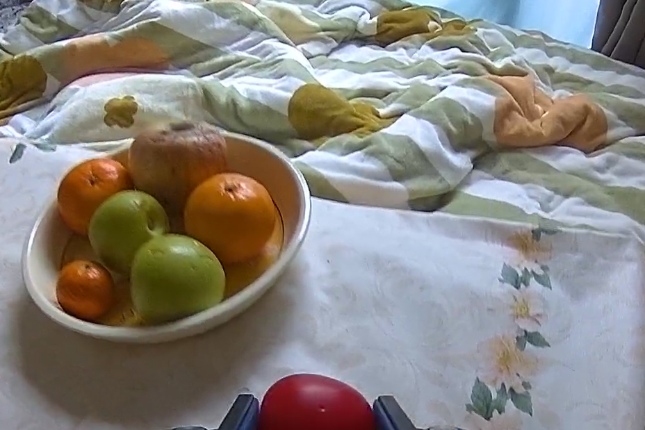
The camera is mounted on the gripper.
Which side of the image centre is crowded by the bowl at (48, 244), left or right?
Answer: left
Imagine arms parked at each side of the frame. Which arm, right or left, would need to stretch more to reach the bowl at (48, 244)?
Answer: right
